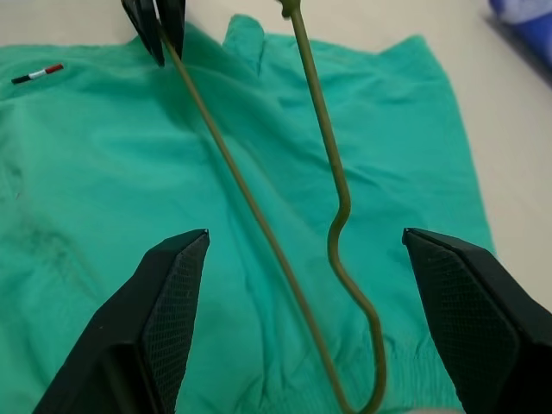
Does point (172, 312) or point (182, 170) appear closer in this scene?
point (172, 312)

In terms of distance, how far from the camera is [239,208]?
0.218m

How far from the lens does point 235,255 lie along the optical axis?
0.201m

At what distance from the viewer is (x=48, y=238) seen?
0.181 m

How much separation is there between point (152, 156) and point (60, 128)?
62 millimetres

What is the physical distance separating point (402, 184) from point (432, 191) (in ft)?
0.096

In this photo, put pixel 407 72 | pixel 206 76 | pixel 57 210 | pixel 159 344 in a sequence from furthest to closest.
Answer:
pixel 407 72 > pixel 206 76 > pixel 57 210 > pixel 159 344

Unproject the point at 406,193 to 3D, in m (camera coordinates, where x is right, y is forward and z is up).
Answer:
(0.109, 0.275, 0.011)

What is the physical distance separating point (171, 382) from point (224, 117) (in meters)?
0.210

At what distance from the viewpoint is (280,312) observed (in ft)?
0.625

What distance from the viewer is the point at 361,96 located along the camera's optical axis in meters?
0.322

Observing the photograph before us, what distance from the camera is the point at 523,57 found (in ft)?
1.510

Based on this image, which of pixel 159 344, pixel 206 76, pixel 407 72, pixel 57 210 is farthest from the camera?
pixel 407 72

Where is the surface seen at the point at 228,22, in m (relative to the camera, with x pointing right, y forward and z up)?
(-0.041, 0.320, 0.174)

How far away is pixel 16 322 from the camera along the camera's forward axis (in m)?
0.162

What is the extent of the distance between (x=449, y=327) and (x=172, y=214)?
168 mm

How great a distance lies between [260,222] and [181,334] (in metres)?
0.137

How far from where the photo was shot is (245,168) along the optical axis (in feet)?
0.757

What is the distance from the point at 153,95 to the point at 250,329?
18.0 centimetres

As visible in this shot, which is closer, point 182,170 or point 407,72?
point 182,170

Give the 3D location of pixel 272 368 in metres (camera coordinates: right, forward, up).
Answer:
(0.001, 0.174, -0.083)

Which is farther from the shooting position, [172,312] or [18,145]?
[18,145]

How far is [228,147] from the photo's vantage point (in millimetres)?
238
